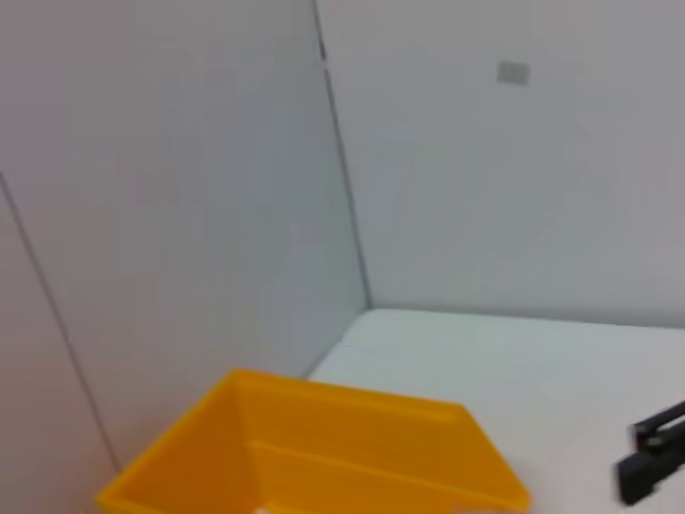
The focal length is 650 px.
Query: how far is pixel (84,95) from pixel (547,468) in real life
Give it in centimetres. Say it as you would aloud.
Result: forty-four centimetres
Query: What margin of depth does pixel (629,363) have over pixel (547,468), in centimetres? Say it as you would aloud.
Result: ten centimetres
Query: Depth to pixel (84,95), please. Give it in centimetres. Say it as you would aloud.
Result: forty-five centimetres
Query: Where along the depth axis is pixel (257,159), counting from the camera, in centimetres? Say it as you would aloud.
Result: sixty-one centimetres
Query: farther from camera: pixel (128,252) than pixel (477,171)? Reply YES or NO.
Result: NO
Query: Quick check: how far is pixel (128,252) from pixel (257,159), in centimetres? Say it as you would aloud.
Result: eighteen centimetres
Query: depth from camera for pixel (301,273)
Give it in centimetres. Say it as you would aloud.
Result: sixty-nine centimetres
